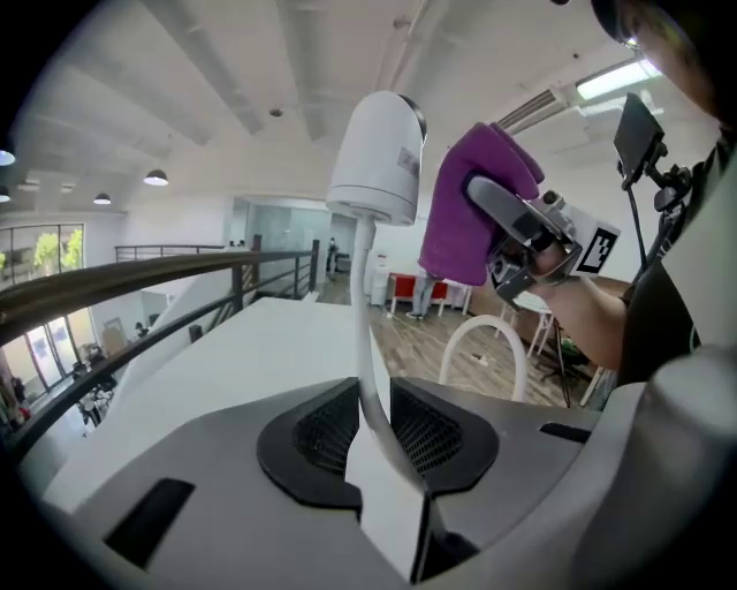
Which sits in front relative to the camera, the spot at pixel <356, 284> or the spot at pixel <339, 315>?
Answer: the spot at pixel <356, 284>
is the camera less than 4 feet away from the spot at pixel <413, 352>
Answer: no
Compare the depth of the cloth at <461, 219> and the spot at pixel <303, 181>. Which is farther?
Answer: the spot at pixel <303, 181>
I'd like the distance from the camera to the spot at pixel <255, 160>.
Answer: about 9.9 feet
